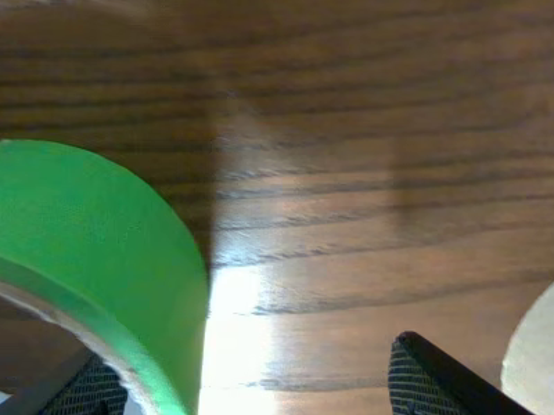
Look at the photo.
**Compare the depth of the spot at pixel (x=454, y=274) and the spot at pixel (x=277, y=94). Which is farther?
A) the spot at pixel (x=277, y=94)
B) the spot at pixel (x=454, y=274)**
B) the spot at pixel (x=454, y=274)

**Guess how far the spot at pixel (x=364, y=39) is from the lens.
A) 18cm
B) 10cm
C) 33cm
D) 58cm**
B) 10cm

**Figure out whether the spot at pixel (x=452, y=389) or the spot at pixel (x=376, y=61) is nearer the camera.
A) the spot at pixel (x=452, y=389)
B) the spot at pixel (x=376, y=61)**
A) the spot at pixel (x=452, y=389)

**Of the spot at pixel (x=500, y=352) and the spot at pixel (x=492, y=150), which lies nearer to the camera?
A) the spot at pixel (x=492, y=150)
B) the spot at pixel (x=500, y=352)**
A) the spot at pixel (x=492, y=150)

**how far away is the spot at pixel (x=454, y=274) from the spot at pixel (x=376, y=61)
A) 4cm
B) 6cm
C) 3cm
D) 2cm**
B) 6cm

